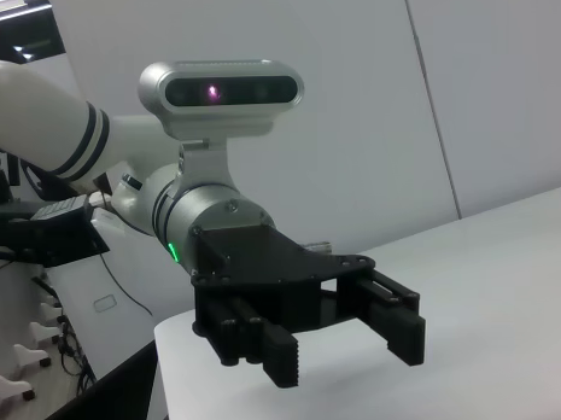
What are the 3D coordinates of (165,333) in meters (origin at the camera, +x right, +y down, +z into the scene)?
(-0.128, 0.138, 0.820)

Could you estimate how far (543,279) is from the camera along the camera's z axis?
25.81 inches

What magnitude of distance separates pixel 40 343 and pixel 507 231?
4217 mm

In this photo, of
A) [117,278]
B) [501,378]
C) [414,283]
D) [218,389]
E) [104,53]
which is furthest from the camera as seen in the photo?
[117,278]

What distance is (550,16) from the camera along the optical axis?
95.8 cm

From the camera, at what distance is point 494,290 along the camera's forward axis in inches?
26.11

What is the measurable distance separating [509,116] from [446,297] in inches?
14.91

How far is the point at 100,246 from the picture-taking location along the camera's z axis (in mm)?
1845

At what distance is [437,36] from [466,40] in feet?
0.13

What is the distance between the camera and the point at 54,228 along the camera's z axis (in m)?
1.82

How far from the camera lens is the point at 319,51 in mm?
910

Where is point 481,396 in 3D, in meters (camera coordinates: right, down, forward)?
(0.131, 0.121, 0.485)

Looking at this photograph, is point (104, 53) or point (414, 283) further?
point (104, 53)

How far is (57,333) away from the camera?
15.060 feet

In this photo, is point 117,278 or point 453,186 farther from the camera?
point 117,278

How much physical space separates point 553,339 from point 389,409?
0.438 ft

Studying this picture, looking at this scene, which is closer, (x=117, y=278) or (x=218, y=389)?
(x=218, y=389)

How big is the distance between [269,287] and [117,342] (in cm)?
156.4

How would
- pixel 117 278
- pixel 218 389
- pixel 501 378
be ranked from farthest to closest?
pixel 117 278
pixel 218 389
pixel 501 378

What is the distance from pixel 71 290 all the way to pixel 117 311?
0.13m

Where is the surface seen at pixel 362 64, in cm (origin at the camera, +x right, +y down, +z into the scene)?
(10.4, -18.4, 92.2)

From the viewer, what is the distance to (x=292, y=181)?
925 mm

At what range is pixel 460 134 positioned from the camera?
95.6 cm
